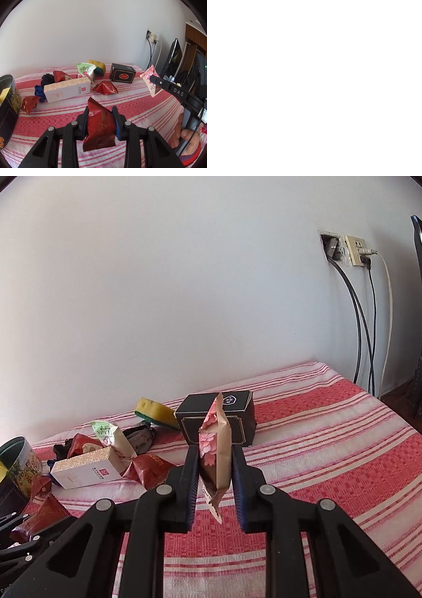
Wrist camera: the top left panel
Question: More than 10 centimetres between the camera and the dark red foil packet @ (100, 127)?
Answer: no

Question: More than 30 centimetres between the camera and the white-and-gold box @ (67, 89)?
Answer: no

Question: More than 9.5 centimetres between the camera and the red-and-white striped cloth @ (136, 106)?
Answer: yes

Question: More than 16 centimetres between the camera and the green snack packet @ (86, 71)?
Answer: yes

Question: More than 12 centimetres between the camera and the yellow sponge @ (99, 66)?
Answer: yes

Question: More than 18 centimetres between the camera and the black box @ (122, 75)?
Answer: yes

